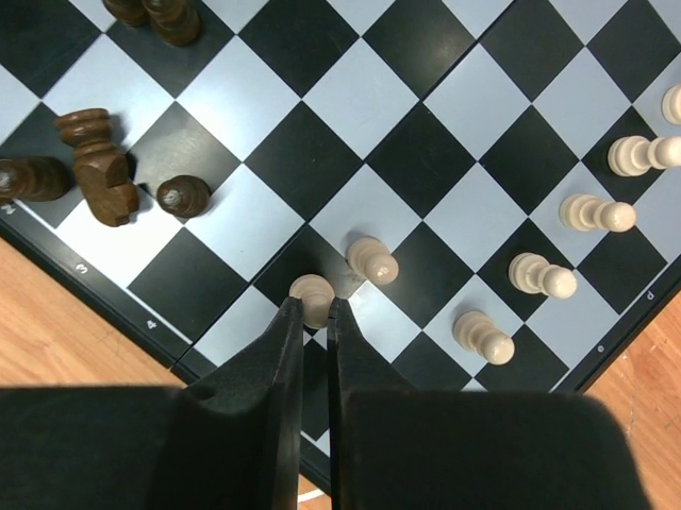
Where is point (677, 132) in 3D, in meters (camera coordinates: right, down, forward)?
(0.141, -0.052, 0.190)

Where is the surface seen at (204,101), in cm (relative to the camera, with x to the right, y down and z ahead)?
(-4.8, -5.5, 16.2)

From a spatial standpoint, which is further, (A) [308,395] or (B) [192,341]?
(B) [192,341]

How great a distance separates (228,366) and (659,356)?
0.23 m

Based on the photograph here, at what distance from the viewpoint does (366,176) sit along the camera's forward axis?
174 millimetres

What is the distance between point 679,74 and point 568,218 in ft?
0.25

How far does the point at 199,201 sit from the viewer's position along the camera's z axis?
15.7 cm

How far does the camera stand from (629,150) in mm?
178

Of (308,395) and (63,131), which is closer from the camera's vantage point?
(308,395)

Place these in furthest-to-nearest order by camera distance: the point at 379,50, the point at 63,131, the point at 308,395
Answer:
the point at 379,50 > the point at 63,131 > the point at 308,395

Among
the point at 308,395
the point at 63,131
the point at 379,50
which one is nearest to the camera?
the point at 308,395

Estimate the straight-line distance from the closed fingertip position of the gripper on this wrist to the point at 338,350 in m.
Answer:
0.05

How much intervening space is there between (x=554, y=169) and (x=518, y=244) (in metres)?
0.03

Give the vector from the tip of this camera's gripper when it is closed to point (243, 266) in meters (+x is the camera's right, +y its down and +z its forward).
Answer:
(-0.030, -0.014, 0.023)

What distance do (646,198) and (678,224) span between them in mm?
20

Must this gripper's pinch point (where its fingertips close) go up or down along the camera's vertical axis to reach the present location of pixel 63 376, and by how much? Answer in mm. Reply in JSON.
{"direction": "down", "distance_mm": 31}

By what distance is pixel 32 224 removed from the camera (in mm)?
159

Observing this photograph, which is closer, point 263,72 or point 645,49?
point 263,72

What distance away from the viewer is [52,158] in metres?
0.15

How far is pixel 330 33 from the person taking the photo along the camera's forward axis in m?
0.16

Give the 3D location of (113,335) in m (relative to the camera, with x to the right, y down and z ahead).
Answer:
(-0.092, 0.033, 0.184)

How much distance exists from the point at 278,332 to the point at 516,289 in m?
0.12

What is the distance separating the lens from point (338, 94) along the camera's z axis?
0.17m

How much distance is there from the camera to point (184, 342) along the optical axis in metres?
0.17

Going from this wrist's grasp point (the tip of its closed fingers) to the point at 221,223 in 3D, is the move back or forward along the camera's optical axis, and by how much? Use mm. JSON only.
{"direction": "forward", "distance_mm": 19}

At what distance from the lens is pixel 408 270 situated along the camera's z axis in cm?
18.2

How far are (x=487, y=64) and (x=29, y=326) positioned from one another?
20.7 centimetres
